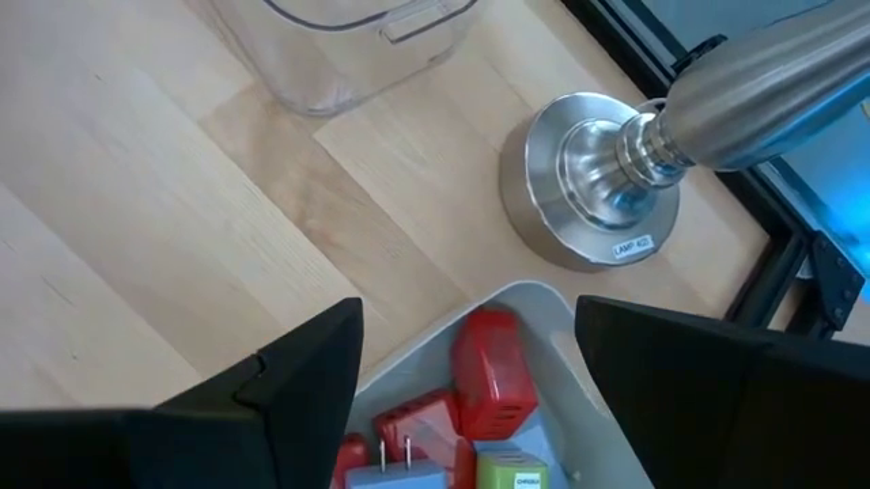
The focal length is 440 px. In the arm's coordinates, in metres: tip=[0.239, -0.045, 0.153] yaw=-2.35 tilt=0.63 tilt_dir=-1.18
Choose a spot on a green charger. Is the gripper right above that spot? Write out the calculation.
Green charger: pixel (509, 469)
Spot straight below the gripper: (374, 329)
Offset right in the picture ≈ 0.060 m
Offset up in the picture ≈ -0.068 m
Picture right, in the arm's axes = (cos(yaw), sin(yaw)) = (cos(-2.35), sin(-2.35)) = (-0.703, -0.711)
Picture up, in the arm's axes = (-sin(yaw), cos(yaw)) = (0.711, -0.703)
Move = offset right * picture right + offset up * picture up = 0.060 * (-0.703, -0.711) + (-0.068) * (0.711, -0.703) = (-0.091, 0.005) m
Goal = tip + move = (0.239, -0.045) + (-0.091, 0.005) = (0.148, -0.040) m
Distance to move = sqrt((-0.091)^2 + 0.005^2) = 0.091 m
Lined up (within 0.02 m)? 0.091 >= 0.02, so no
